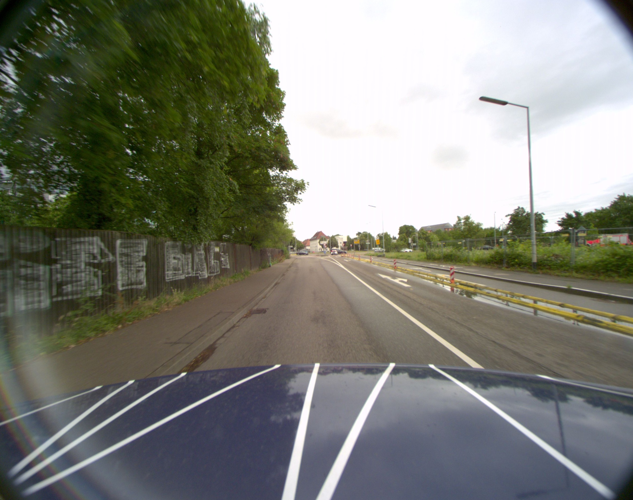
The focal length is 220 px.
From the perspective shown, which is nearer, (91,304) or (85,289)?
(91,304)

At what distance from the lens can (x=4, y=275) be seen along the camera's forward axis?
131 inches

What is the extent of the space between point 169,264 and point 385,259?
29327mm

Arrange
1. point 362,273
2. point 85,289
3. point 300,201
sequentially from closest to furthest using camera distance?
point 85,289, point 300,201, point 362,273

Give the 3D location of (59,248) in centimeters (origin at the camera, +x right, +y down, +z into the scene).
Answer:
(-470, -7, 405)

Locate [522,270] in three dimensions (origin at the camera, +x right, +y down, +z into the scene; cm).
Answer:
(1112, 100, 1206)

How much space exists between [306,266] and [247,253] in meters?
8.82

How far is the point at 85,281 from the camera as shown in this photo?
176 inches

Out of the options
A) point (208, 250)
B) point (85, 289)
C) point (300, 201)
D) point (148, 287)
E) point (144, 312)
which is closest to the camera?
point (85, 289)

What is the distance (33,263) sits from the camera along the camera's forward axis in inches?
145

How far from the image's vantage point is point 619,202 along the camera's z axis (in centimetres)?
5667

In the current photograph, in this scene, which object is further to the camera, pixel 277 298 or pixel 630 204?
pixel 630 204

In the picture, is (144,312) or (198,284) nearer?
(144,312)

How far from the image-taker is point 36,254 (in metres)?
3.73

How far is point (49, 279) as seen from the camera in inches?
153

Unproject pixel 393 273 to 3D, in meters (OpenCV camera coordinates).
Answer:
(5.01, 1.38, 14.65)

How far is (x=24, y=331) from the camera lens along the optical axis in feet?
11.7

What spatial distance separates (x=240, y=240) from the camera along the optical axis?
1698 centimetres

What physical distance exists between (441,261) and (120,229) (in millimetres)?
22410

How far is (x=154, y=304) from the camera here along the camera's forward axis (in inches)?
218

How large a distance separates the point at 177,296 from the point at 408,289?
8.40m

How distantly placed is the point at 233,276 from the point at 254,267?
541cm

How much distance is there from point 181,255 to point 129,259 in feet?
6.67
